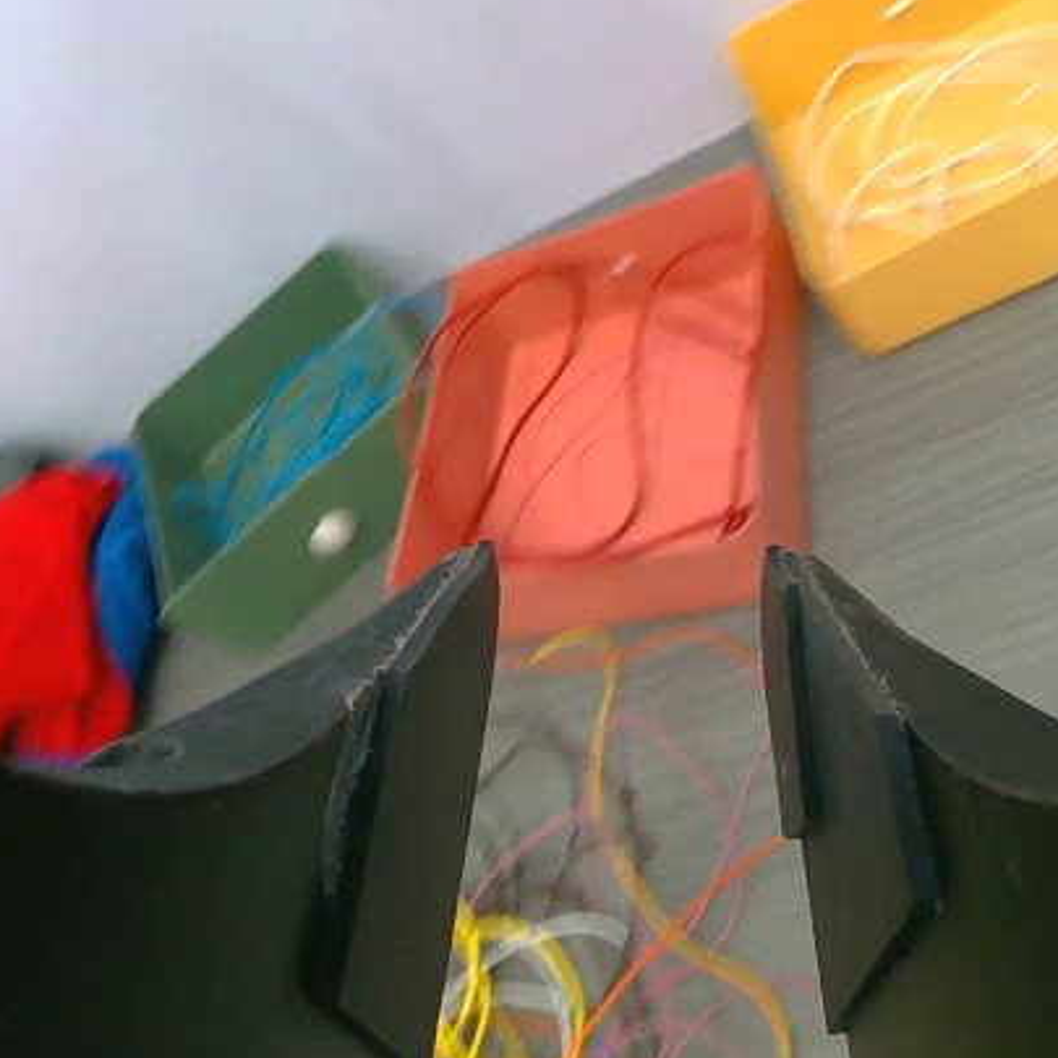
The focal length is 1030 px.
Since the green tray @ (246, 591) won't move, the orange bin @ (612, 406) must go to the left in the image to meet it.
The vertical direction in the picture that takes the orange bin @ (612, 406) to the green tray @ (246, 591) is down.
